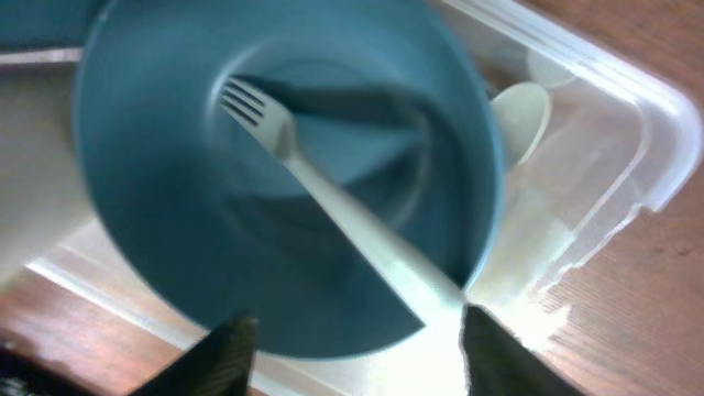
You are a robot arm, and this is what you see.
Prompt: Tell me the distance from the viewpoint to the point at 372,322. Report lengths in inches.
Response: 6.8 in

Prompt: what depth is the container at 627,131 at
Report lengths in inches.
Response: 7.4 in

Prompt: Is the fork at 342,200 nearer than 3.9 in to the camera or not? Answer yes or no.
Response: no

